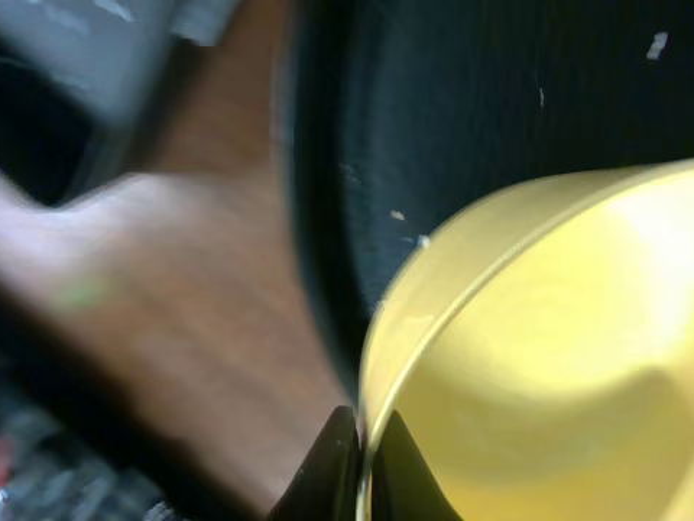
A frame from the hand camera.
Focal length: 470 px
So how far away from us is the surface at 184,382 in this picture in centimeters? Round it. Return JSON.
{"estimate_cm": 23}
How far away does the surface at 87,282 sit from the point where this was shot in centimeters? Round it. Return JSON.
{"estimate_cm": 23}
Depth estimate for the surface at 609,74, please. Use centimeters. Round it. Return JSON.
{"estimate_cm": 14}
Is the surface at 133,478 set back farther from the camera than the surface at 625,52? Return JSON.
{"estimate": true}
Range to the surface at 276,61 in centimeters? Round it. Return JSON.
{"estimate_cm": 17}
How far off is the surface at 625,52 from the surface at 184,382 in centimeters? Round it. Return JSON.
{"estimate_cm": 22}
